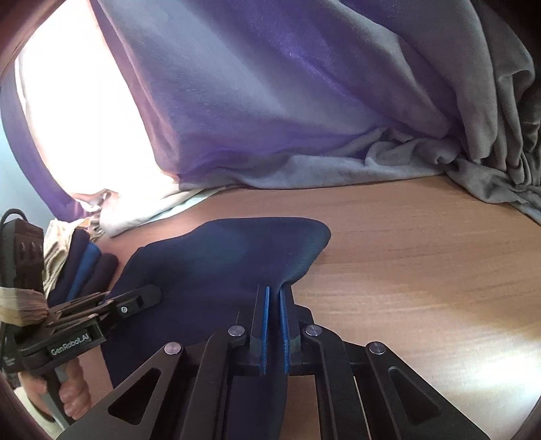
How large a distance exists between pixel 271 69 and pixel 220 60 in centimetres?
6.8

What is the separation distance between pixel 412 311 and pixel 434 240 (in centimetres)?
8.7

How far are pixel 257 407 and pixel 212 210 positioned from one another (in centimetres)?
31.2

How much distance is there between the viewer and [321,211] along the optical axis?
259 mm

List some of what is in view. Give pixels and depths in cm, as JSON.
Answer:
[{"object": "pants", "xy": [216, 264], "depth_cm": 15.5}]

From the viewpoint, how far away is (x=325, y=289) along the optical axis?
0.606 feet

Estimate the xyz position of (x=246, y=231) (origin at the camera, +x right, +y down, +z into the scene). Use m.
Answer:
(-0.022, 0.000, 0.169)

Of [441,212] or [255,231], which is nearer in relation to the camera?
[255,231]

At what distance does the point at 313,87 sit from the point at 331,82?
28 mm

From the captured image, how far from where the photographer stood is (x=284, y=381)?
93 mm

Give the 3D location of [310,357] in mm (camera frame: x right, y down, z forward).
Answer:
(14, 47, 66)

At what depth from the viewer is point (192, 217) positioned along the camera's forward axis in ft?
1.173

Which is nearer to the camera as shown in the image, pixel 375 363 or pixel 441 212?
pixel 375 363

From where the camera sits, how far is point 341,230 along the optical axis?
0.743 feet

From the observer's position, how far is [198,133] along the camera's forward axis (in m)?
0.255

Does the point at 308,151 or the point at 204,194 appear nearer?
the point at 308,151

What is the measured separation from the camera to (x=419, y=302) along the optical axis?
0.140m

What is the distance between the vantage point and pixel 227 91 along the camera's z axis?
205 millimetres
